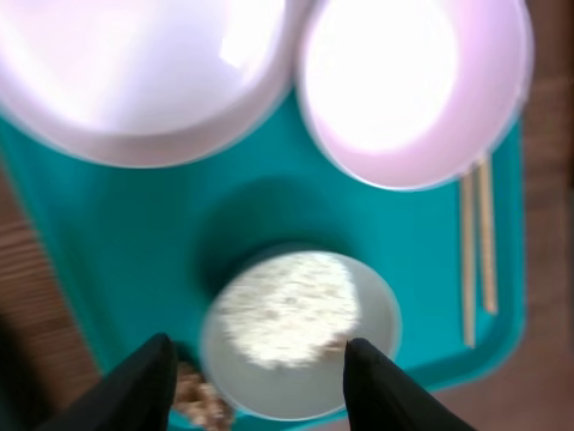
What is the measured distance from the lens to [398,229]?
0.904 feet

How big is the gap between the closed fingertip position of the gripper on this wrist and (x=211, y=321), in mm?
146

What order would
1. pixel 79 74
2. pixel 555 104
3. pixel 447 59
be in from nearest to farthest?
pixel 79 74 → pixel 447 59 → pixel 555 104

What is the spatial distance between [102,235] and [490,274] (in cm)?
27.5

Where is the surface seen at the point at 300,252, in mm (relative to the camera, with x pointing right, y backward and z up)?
(8, -250, -23)

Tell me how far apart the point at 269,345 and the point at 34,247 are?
0.169 meters

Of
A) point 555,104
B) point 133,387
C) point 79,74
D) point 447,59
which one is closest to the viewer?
point 133,387

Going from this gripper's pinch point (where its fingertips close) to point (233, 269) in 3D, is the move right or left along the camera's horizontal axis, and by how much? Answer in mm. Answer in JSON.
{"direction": "left", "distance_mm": 30}

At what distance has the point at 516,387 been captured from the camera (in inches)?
13.50

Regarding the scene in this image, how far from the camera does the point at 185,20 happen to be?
21.2cm

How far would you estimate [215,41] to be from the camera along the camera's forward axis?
21.7 cm

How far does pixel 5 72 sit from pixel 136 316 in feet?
0.552

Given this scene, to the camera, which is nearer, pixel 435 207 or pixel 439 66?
pixel 439 66

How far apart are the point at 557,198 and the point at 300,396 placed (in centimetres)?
23.3

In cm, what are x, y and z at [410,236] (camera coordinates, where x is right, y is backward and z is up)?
(8.6, -27.9, -1.5)

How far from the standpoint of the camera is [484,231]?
0.930 ft

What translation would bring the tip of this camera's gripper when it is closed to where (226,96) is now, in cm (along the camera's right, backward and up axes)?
(-2.9, -13.2, 10.4)

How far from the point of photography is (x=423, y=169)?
240 millimetres

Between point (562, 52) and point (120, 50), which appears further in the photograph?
point (562, 52)

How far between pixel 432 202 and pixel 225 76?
16.1 centimetres

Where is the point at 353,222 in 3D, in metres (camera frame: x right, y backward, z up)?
(0.045, -0.268, -0.005)

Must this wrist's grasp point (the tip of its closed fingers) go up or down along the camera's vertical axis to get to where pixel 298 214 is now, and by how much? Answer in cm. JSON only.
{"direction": "up", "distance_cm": 3.4}

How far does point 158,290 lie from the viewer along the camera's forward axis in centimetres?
26.1

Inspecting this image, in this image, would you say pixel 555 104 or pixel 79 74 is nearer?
pixel 79 74

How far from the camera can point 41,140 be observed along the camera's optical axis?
0.218 meters

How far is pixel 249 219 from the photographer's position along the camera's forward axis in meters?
0.256

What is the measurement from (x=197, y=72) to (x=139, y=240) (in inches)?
4.39
